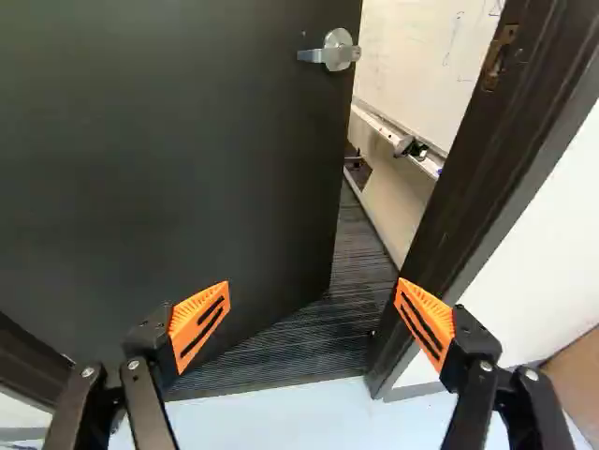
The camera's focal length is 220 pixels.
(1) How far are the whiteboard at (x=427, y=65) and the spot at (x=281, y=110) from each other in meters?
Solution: 0.707 m
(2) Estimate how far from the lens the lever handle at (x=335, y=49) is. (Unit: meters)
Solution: 0.468 m
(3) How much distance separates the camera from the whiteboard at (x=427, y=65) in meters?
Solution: 0.847 m
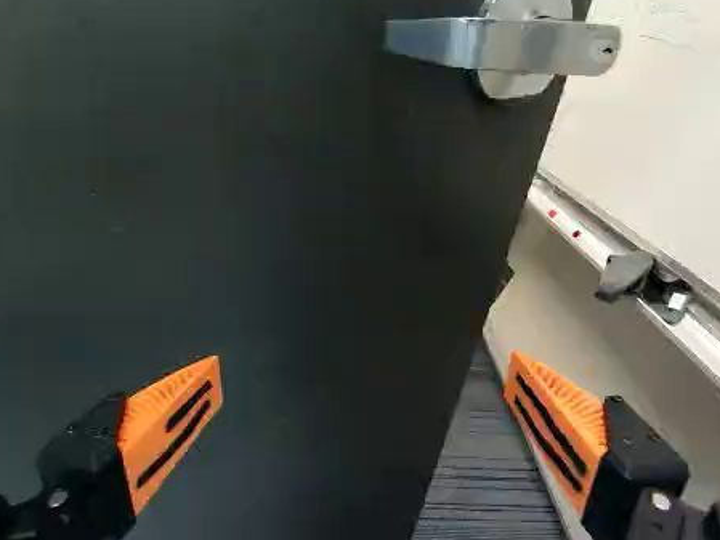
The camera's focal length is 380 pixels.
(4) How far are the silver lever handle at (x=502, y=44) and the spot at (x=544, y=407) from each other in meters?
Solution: 0.182 m
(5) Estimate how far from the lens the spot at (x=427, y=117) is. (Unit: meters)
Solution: 0.280 m
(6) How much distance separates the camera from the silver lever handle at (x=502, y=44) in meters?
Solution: 0.203 m
